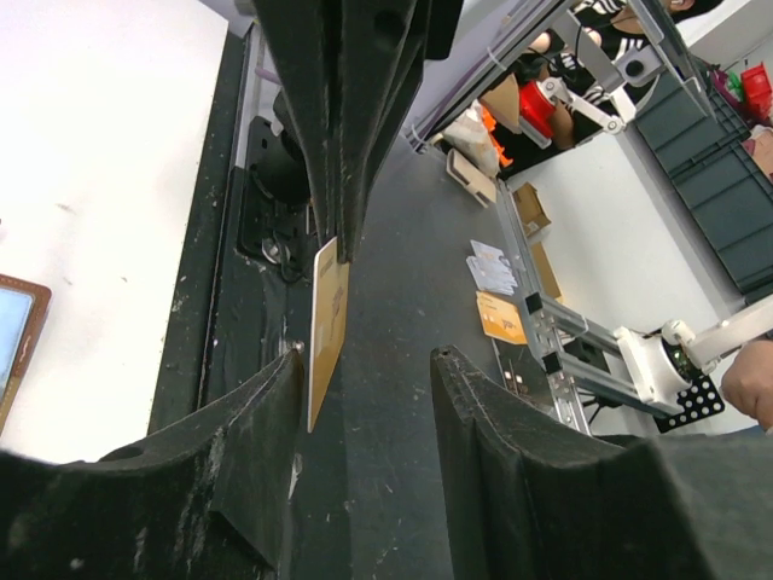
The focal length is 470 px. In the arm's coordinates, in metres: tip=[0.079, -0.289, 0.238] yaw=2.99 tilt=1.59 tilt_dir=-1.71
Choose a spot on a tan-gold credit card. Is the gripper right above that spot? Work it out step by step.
Tan-gold credit card: pixel (331, 274)
Where the gripper would land: (144, 519)
Error right in the picture: about -0.018 m (measured parallel to the ground, though from here the point appears right of the landing spot)
Error up in the picture: about 0.023 m
Picture right, in the arm's axes = (cos(yaw), sin(yaw)) = (cos(2.99), sin(2.99)) = (-0.989, 0.151)
Picture up, in the arm's axes = (-sin(yaw), cos(yaw)) = (-0.151, -0.989)
Move = error right * picture right + error up * picture up = -0.018 * (-0.989, 0.151) + 0.023 * (-0.151, -0.989) = (0.014, -0.025) m
Target = tip + move = (0.079, -0.289) + (0.014, -0.025) = (0.093, -0.314) m
Distance to move = sqrt(0.014^2 + (-0.025)^2) = 0.029 m
Lined up (within 0.02 m)? 0.029 >= 0.02, so no
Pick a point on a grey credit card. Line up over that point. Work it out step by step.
Grey credit card: pixel (15, 302)
Where the gripper would land: (144, 519)
Error right in the picture: about -0.112 m
Error up in the picture: about 0.092 m
Picture right, in the arm's axes = (cos(yaw), sin(yaw)) = (cos(2.99), sin(2.99)) = (-0.989, 0.151)
Picture up, in the arm's axes = (-sin(yaw), cos(yaw)) = (-0.151, -0.989)
Move = error right * picture right + error up * picture up = -0.112 * (-0.989, 0.151) + 0.092 * (-0.151, -0.989) = (0.097, -0.108) m
Target = tip + move = (0.079, -0.289) + (0.097, -0.108) = (0.176, -0.397) m
Distance to move = sqrt(0.097^2 + (-0.108)^2) = 0.145 m
Lined up to begin with (within 0.02 m)? 0.145 >= 0.02, so no
